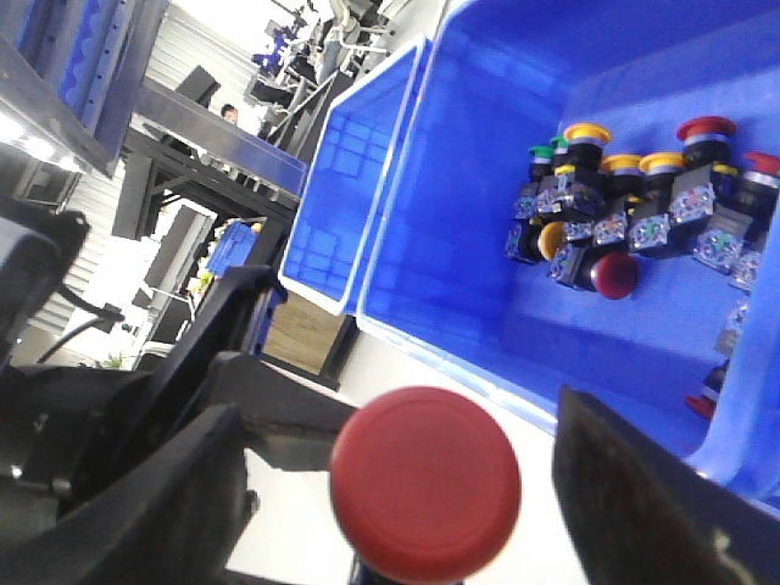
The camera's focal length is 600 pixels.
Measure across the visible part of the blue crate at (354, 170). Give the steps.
Physical size ≈ 32.6 cm
Edge pixels: (314, 301), (384, 62)
Size in pixels = √((384 - 314)² + (301 - 62)²) = 249 px
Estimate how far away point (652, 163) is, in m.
0.470
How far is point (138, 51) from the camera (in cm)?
94.2
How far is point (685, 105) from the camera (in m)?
0.494
